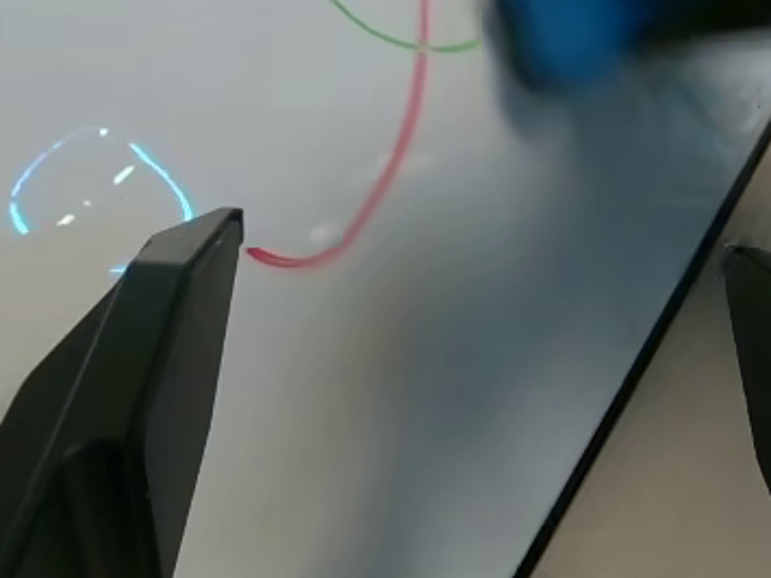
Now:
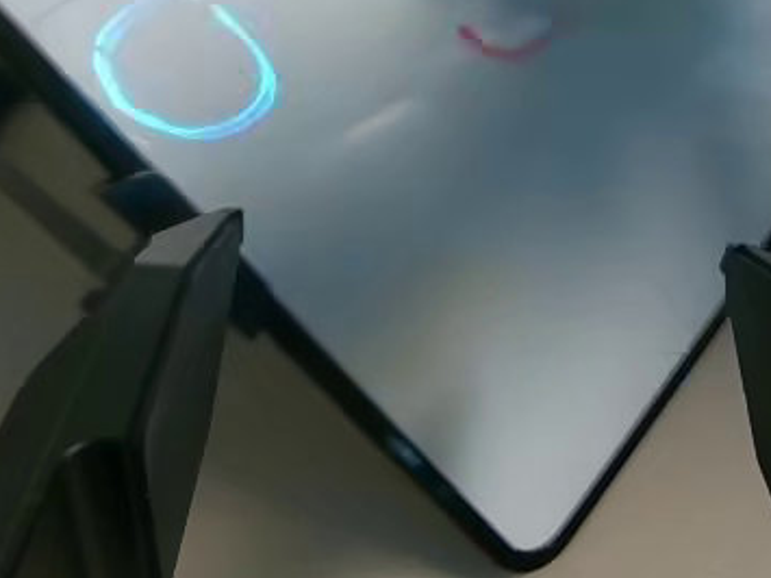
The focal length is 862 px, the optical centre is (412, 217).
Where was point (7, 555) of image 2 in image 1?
on the gripper
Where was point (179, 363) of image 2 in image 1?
on the gripper
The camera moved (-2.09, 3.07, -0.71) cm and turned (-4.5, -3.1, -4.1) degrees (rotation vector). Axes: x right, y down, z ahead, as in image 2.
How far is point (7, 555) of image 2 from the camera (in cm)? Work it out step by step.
Match in image 1: it moves with the camera, so can't triangulate
Estimated depth ≈ 6.6 cm
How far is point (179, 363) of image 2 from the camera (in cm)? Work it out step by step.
Match in image 1: it moves with the camera, so can't triangulate
Estimated depth ≈ 9.2 cm
